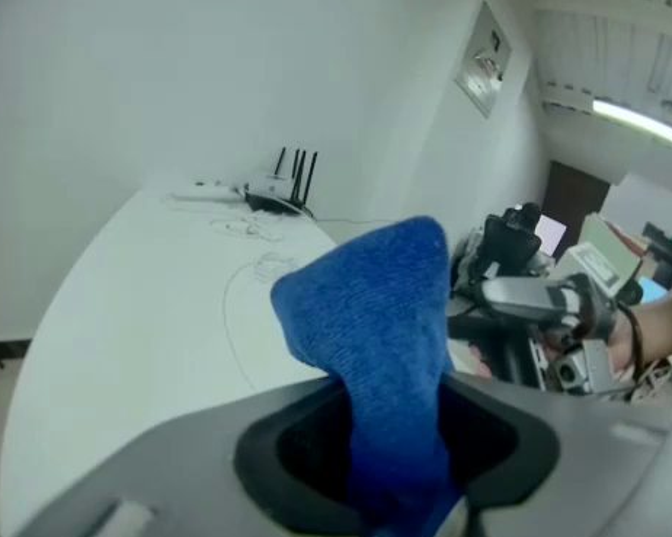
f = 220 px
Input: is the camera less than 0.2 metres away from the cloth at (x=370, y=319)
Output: yes
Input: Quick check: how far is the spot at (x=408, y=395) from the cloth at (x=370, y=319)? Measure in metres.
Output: about 0.035 metres
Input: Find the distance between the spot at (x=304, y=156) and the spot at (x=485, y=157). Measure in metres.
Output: about 1.218 metres
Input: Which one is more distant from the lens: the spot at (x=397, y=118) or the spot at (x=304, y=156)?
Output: the spot at (x=397, y=118)
